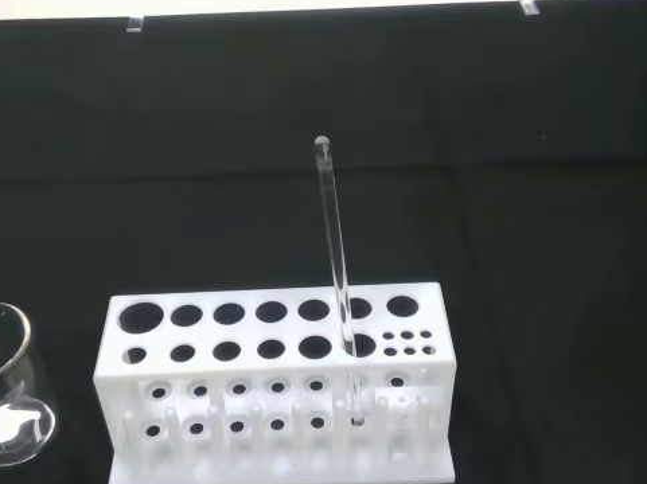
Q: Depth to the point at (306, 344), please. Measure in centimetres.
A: around 55.8cm
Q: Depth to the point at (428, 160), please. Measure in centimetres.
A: around 81.8cm
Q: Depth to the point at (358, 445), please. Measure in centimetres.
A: around 57.2cm
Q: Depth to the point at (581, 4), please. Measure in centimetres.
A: around 105.5cm
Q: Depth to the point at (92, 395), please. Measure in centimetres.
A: around 61.3cm
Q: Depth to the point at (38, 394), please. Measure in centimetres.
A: around 56.0cm
